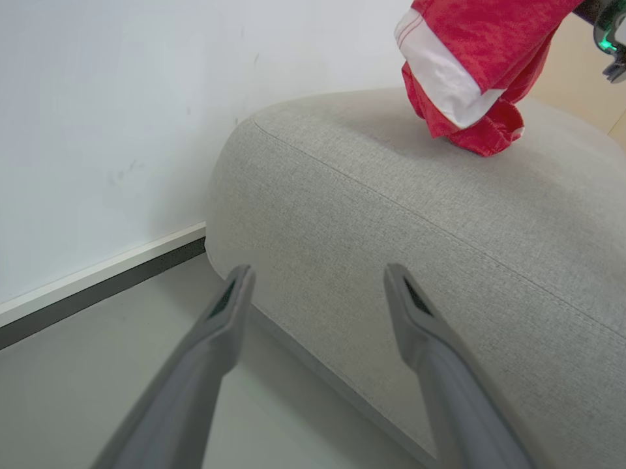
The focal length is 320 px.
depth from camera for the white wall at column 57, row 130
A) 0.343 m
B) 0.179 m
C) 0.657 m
A) 0.343 m
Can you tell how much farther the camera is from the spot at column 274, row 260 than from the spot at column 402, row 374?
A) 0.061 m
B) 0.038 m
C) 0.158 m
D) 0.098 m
A) 0.061 m
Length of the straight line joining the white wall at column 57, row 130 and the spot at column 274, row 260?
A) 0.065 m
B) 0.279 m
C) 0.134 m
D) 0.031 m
B) 0.279 m
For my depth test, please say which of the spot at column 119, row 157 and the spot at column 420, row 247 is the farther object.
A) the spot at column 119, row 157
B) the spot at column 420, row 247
A) the spot at column 119, row 157
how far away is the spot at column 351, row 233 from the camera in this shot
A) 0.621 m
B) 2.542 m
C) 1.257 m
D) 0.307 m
D) 0.307 m
